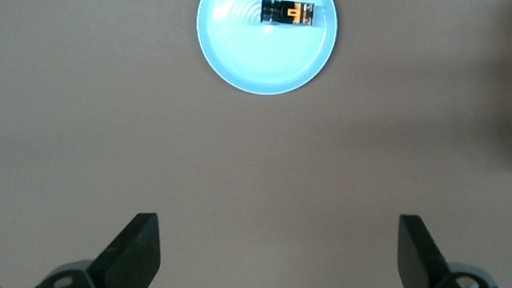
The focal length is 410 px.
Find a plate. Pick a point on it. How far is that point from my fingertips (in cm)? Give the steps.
Where the fingertips would meet: at (278, 237), depth ≈ 16.4 cm
Plate: at (228, 49), depth ≈ 55.4 cm
Ahead = object depth - fingertip depth = 55.4 - 16.4 = 39.0 cm
Right of the fingertips ≈ -9.2 cm
Down from the fingertips ≈ -10.8 cm
Straight-line distance = √(ahead² + right² + down²) = √(39.0² + (-9.2)² + (-10.8)²) = 41.5 cm
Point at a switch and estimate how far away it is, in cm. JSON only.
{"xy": [295, 15], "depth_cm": 51.5}
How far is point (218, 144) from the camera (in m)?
0.58
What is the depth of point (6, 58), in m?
0.56
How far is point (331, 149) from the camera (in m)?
0.58
